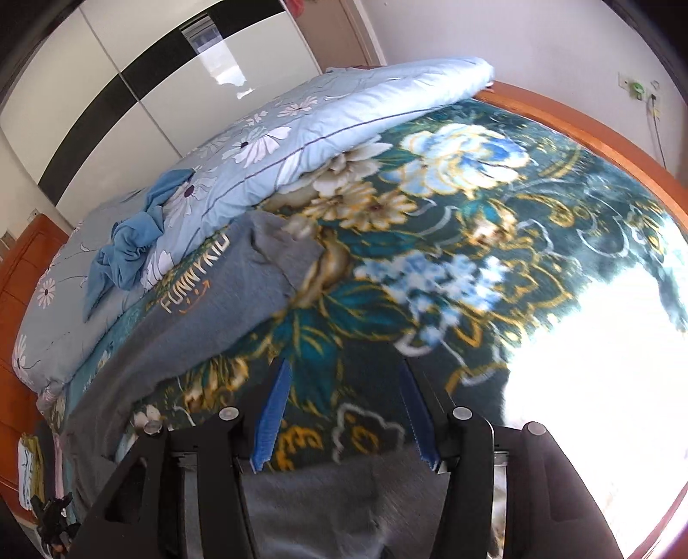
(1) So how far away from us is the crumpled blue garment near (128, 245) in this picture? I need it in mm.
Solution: ~406 mm
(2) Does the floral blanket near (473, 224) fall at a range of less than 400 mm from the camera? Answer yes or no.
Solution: Yes
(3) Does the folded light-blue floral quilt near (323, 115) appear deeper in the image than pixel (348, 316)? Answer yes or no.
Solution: Yes
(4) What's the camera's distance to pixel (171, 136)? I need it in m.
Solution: ~1.169 m
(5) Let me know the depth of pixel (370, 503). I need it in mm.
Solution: ~140 mm
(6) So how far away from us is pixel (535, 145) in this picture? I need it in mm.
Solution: ~252 mm
